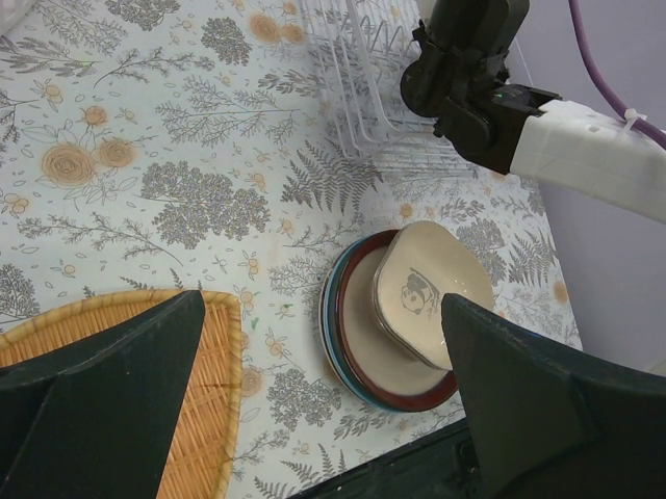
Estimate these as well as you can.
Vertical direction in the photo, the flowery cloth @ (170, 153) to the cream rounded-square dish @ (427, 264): down.
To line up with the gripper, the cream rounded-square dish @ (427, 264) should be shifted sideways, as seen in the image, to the left.
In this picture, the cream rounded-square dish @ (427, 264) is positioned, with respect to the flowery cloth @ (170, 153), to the right.
